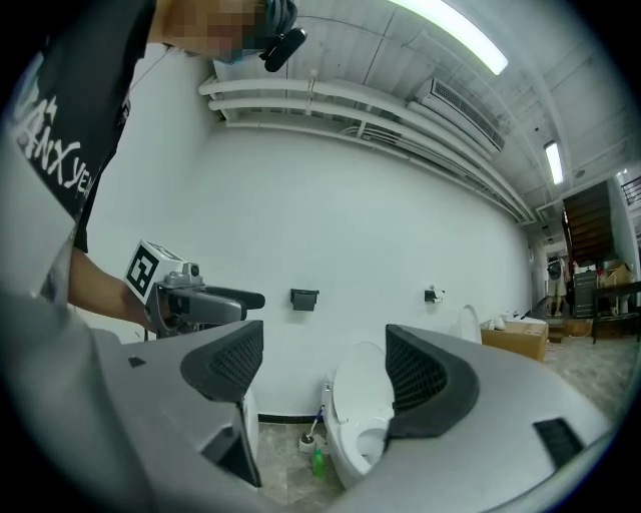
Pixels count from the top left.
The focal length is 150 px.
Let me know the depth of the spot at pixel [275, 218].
Somewhere near 43.1in.
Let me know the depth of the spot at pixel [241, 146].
Somewhere near 46.2in.
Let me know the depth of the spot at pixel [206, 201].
Somewhere near 40.0in.
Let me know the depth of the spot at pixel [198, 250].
Somewhere near 36.7in.
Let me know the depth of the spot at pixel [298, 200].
Somewhere near 45.6in.
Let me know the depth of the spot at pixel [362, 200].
Somewhere near 50.0in.
